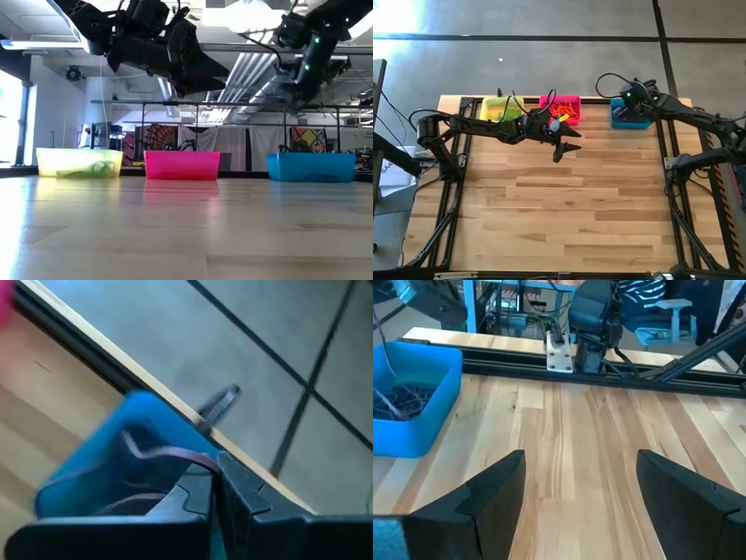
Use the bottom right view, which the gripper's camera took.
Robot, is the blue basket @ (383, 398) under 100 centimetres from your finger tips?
Yes
